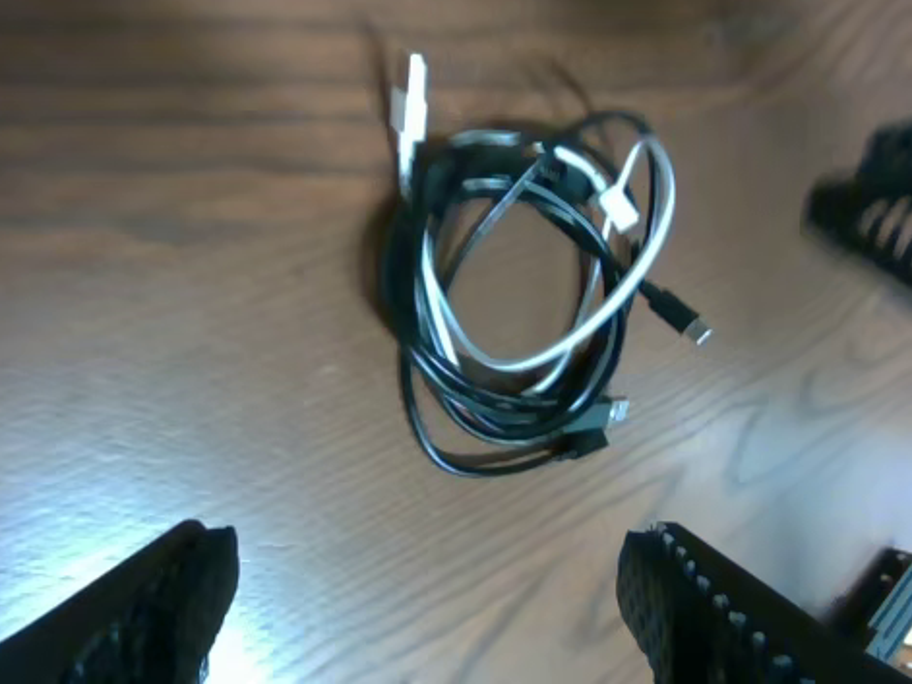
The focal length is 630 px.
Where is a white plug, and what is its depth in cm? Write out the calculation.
Position in the image: (409, 101)
Edges: (404, 192), (412, 53)
Size in pixels = sqrt((412 - 404)**2 + (192 - 53)**2) = 139 px
Real size ~ 5.1 cm
Depth = focal length * real size / size in pixels = 630 * 5.1 / 139 = 23.1 cm
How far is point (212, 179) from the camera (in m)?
0.194
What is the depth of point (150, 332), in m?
0.187
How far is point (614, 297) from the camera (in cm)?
27.8
